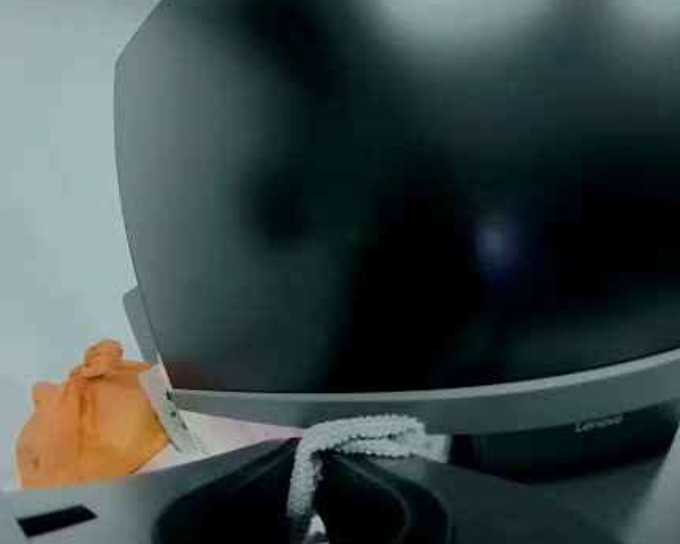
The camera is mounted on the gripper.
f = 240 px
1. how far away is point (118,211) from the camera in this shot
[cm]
Around 59.8cm.
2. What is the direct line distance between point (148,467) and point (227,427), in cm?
Around 20.6cm, point to point.
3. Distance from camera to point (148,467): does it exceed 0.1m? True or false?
true
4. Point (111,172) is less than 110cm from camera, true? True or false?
true
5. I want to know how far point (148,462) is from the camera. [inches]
The depth is 8.1in.
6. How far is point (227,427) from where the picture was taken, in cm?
I'd estimate 17.3cm.
